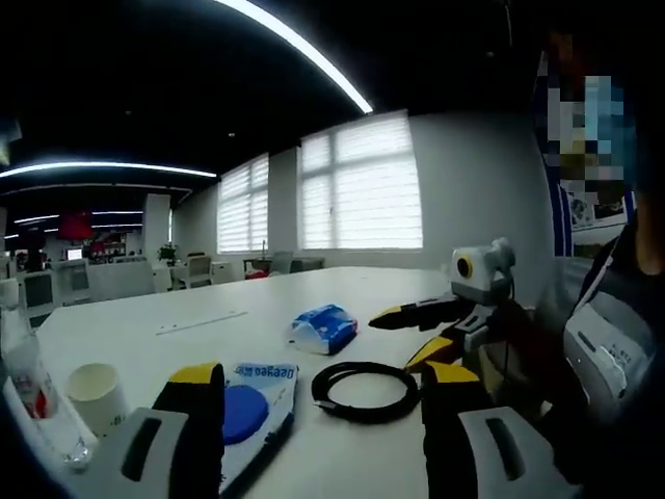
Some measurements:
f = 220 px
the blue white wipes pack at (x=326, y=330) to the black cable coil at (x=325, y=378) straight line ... 139 mm
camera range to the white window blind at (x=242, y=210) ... 3950 mm
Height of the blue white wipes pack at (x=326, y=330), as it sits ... 54 mm
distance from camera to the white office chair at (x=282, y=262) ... 2632 mm
